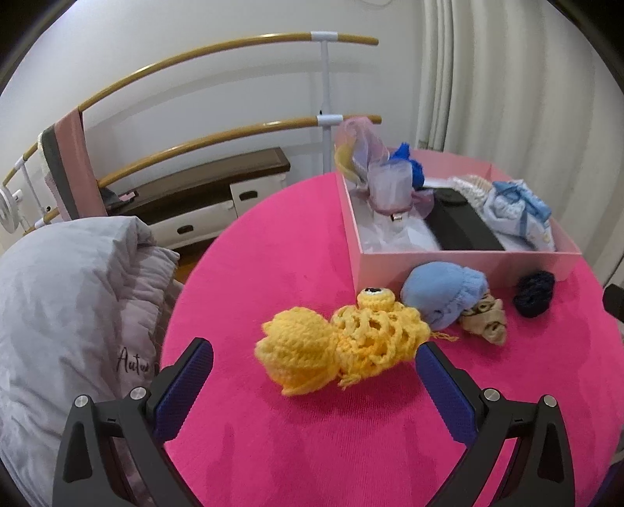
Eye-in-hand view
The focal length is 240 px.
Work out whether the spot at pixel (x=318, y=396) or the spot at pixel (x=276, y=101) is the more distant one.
The spot at pixel (x=276, y=101).
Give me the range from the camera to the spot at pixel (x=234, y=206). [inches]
46.4in.
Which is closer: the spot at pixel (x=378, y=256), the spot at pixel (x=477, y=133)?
The spot at pixel (x=378, y=256).
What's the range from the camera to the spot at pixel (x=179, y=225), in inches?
44.7in.
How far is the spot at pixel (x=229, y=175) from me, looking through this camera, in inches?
42.6in.
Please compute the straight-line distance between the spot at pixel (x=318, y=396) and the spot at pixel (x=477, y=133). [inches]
54.7in.
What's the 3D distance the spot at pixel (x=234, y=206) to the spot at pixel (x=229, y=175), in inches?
6.7in.
